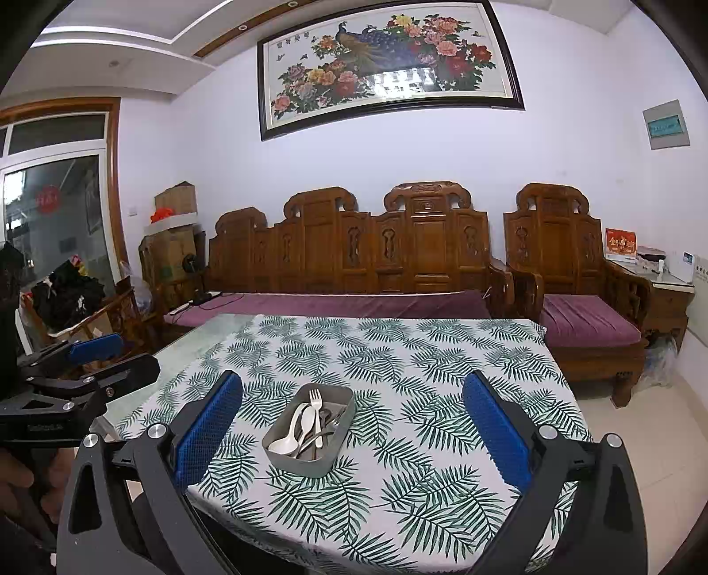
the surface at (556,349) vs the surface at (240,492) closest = surface at (240,492)
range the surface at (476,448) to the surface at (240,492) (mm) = 429
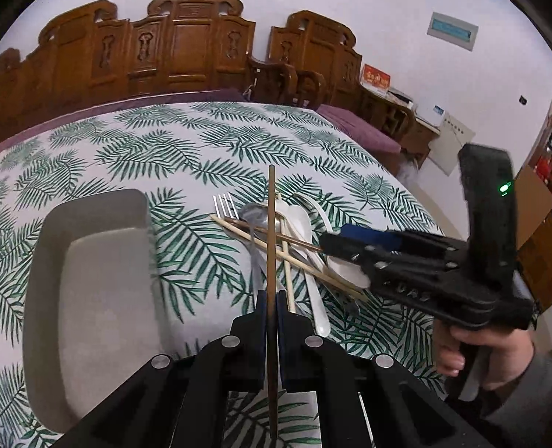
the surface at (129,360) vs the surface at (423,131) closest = surface at (129,360)
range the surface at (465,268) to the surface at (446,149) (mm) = 1808
